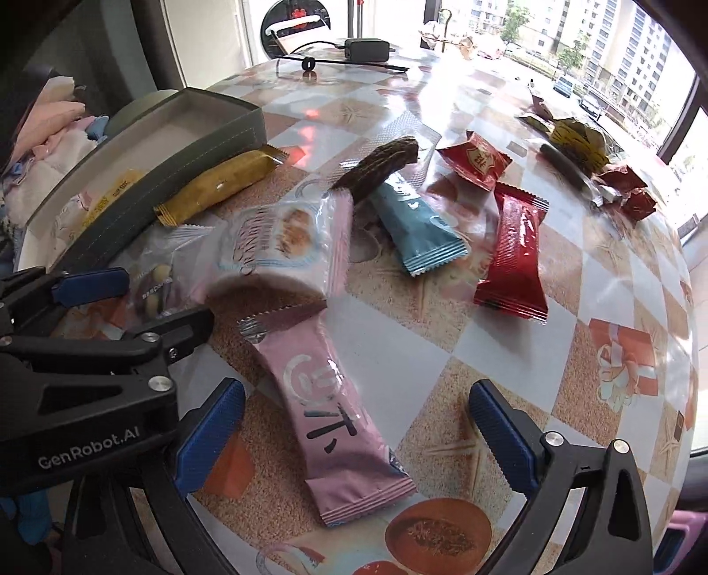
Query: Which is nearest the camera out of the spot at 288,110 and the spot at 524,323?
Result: the spot at 524,323
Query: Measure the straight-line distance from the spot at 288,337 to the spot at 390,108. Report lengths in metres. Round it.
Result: 0.24 m
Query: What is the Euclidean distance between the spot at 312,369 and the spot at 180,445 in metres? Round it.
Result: 0.06 m
